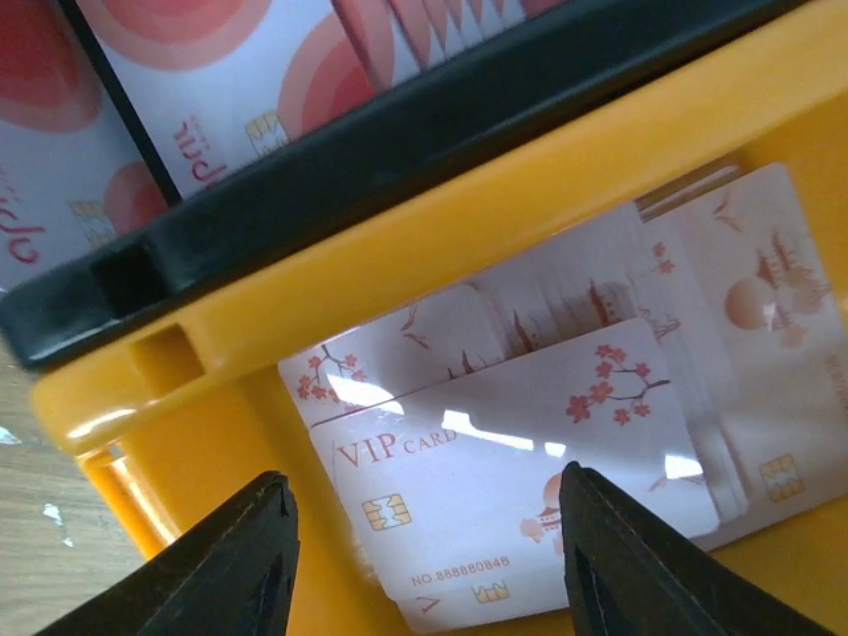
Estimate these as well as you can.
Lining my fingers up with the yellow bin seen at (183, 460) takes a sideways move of 2.0 inches to the left.
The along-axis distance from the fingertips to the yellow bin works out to 0.5 inches.
